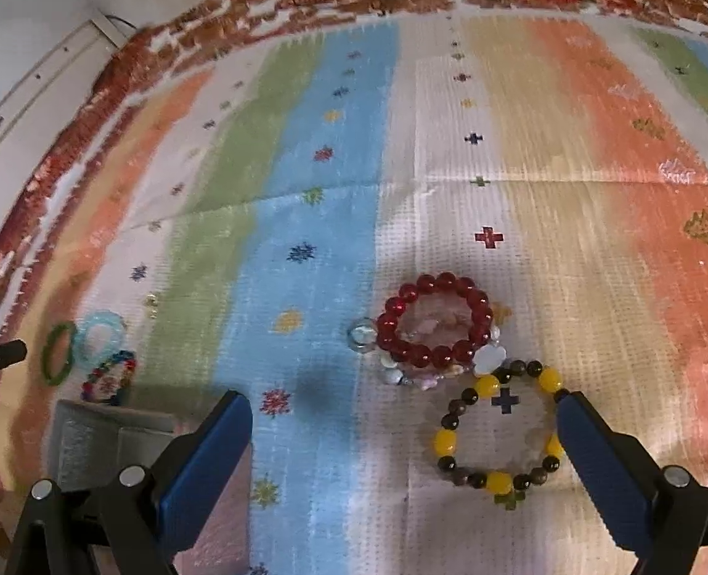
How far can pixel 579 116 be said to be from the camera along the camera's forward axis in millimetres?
307

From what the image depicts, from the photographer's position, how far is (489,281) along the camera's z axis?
245mm

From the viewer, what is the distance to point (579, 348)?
203 millimetres

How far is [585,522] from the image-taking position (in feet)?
0.472

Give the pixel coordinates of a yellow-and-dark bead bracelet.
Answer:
(500,430)

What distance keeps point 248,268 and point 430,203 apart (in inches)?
6.26

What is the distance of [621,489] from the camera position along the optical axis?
0.198 ft

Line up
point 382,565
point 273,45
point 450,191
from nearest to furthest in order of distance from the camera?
1. point 382,565
2. point 450,191
3. point 273,45

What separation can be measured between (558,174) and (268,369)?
278 millimetres

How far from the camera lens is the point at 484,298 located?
0.757ft

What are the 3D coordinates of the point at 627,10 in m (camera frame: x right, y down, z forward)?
(0.507, -0.559, 0.440)

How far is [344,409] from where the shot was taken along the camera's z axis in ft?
0.740

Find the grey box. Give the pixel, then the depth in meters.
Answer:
(99, 436), 0.239 meters

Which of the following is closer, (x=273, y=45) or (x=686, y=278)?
(x=686, y=278)

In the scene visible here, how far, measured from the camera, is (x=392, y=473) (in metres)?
0.196

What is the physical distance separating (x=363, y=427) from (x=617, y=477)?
16.7cm

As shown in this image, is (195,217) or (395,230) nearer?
(395,230)

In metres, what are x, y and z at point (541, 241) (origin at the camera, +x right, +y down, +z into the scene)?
(0.136, -0.035, 0.251)

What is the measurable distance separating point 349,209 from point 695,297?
285 mm
